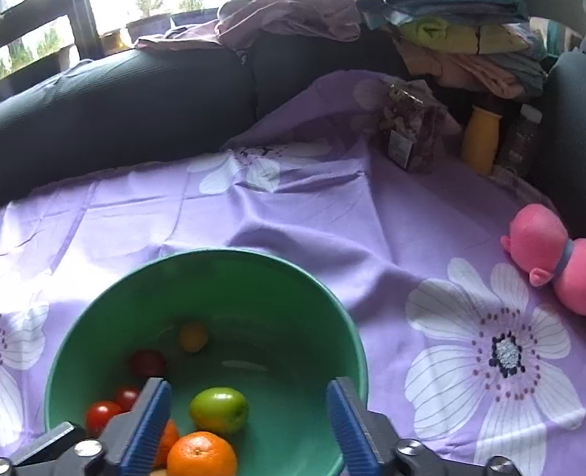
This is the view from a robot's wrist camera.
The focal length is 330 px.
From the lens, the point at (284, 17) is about 0.489 meters away.
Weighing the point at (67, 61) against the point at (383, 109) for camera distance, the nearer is the point at (383, 109).
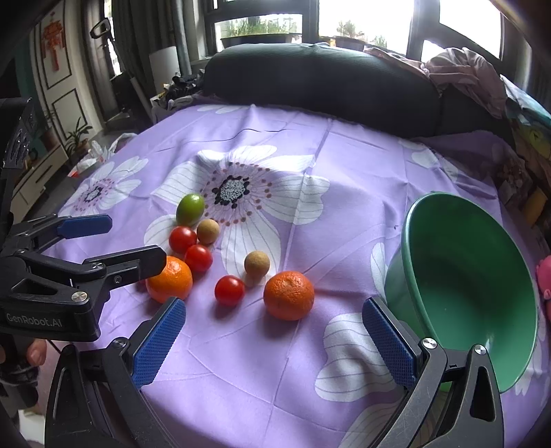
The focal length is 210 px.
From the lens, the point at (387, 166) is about 0.324 meters away.
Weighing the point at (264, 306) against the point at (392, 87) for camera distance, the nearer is the point at (264, 306).
